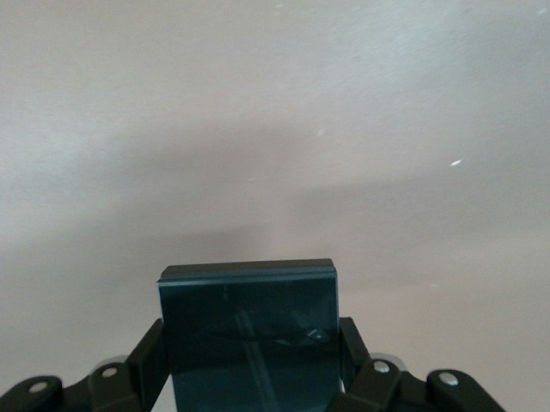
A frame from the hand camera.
Question: Find the real distance, not the image one, between point x=161, y=199 and point x=247, y=211.
Answer: about 6.1cm

Question: Find the real distance, not the image one, between point x=110, y=293 and point x=490, y=154.
Answer: about 29.7cm

Question: Find the real distance, not the image one, between point x=260, y=269 and point x=531, y=134.
Answer: about 21.7cm

Question: Nearer to camera: point x=110, y=293, or point x=260, y=269?
Answer: point x=260, y=269

Question: Pick the nearer of point x=428, y=361 and point x=531, y=134.
Answer: point x=531, y=134

Question: Is point x=490, y=154 nearer than 40cm to the camera or not?
Answer: yes

Question: Determine whether point x=247, y=211 is located at a distance greater than 11cm from the camera.
Answer: yes

